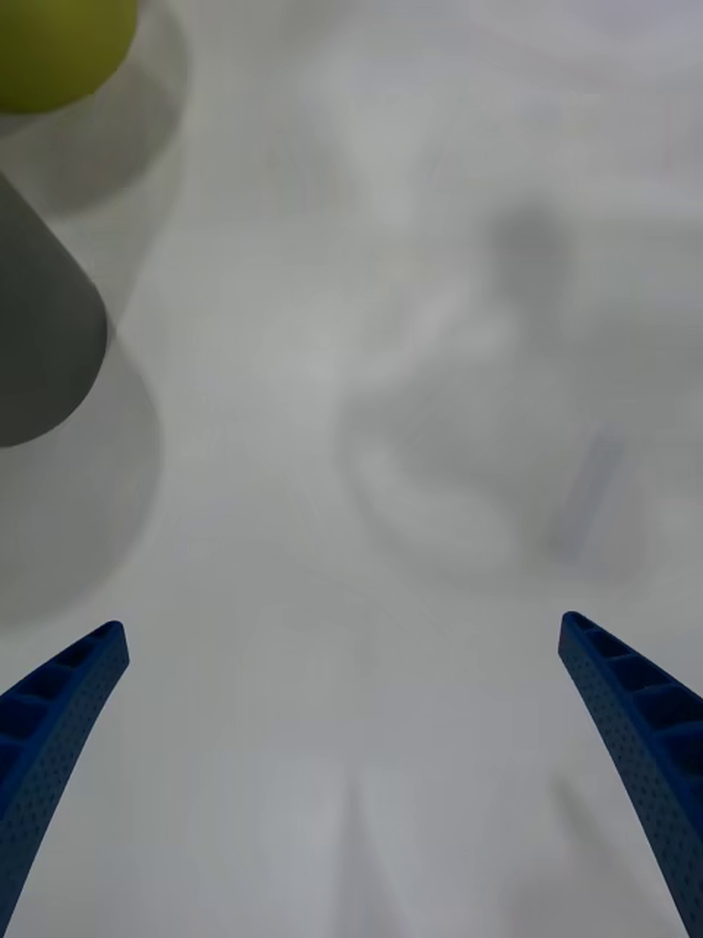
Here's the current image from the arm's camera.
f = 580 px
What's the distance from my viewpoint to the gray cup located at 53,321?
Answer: Somewhere near 341 millimetres.
